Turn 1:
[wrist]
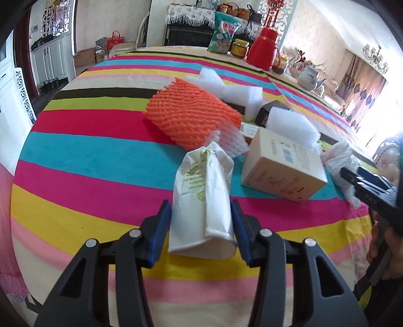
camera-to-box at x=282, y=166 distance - 13.8 cm
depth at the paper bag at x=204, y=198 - 10.5 cm
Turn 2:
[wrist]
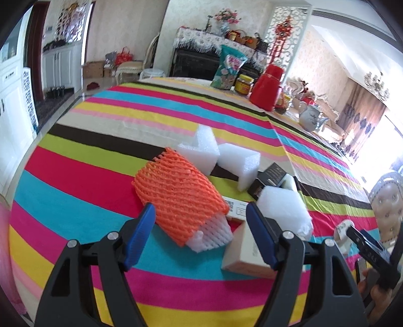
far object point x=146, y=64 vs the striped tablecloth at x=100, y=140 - Point x=146, y=64
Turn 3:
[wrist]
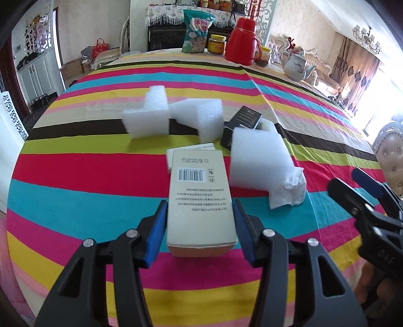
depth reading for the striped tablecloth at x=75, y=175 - 17.3 cm
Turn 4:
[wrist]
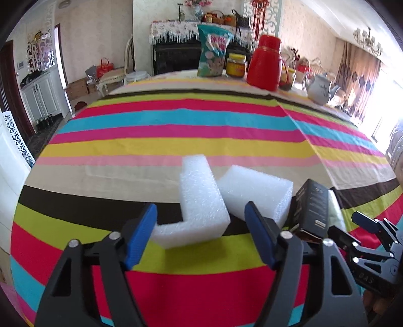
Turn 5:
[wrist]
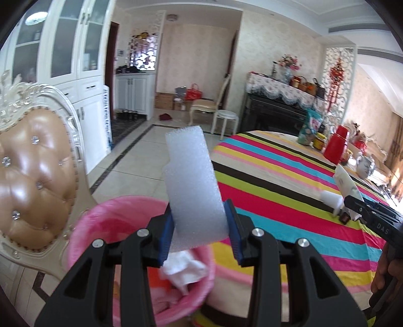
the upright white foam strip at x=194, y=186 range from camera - 11.3 cm
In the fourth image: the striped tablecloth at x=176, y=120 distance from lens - 31.3 cm
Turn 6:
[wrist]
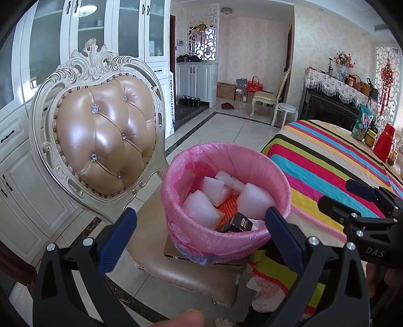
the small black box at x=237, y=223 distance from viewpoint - 24.3 cm
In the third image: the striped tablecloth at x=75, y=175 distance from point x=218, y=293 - 23.9 cm
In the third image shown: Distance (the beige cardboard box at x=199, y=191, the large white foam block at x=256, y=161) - 6.9 cm
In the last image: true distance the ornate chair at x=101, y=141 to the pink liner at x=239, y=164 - 37.8 cm
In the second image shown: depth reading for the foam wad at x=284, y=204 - 18.2 cm
